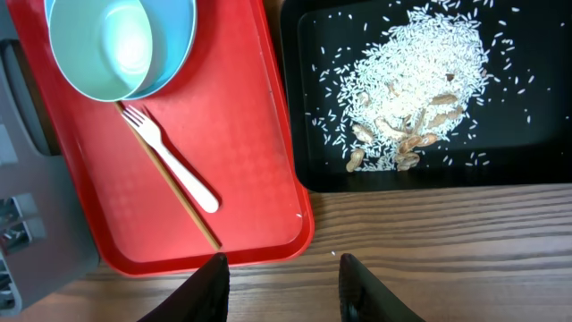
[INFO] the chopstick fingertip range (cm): 28.8
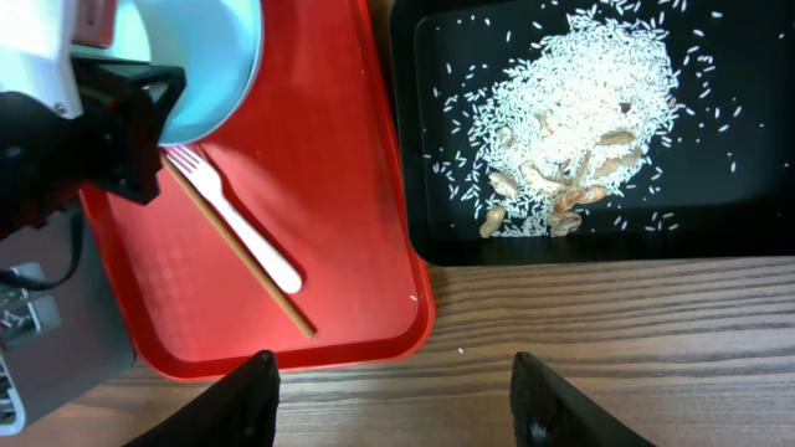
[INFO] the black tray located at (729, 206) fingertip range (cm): 28.9
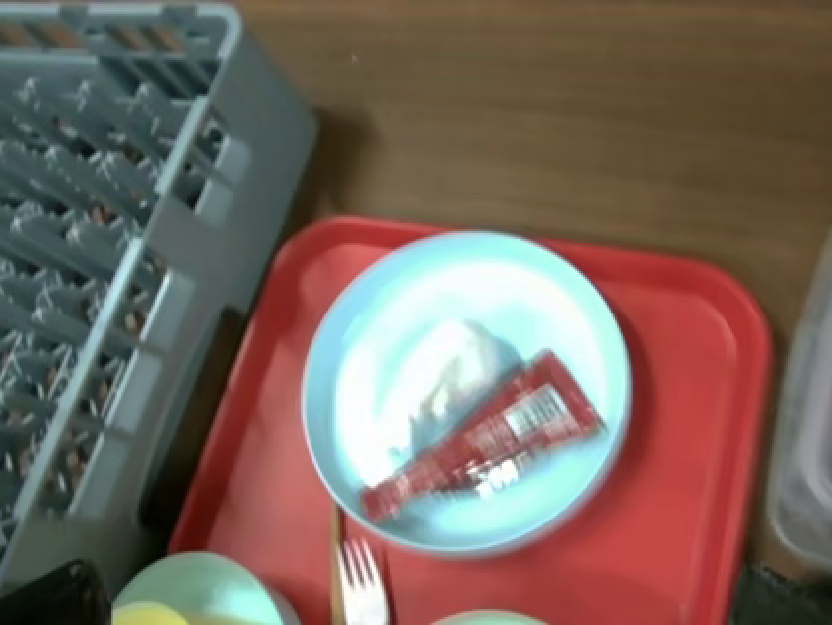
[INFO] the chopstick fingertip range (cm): 28.5
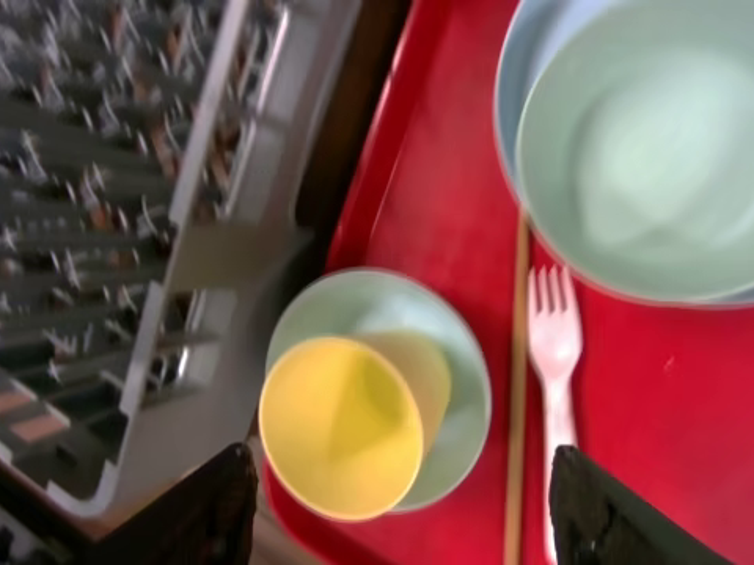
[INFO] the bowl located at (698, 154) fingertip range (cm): 20.7
